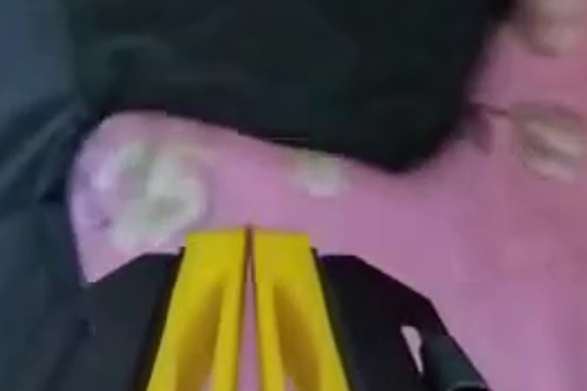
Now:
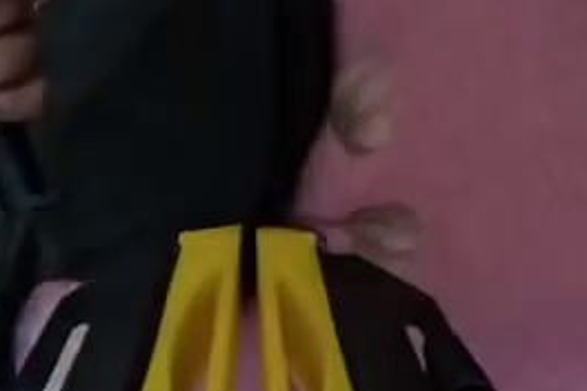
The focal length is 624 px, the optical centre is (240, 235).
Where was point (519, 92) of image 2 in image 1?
out of view
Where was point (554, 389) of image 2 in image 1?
out of view
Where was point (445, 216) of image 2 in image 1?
out of view
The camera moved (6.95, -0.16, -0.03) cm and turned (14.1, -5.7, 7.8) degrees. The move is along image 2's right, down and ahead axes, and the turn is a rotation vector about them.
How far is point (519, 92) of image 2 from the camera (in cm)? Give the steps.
Same point in image 1: out of view, so can't triangulate
Estimated depth: about 14.8 cm
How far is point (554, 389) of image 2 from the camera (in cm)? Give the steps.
Same point in image 1: out of view, so can't triangulate
Estimated depth: about 13.2 cm
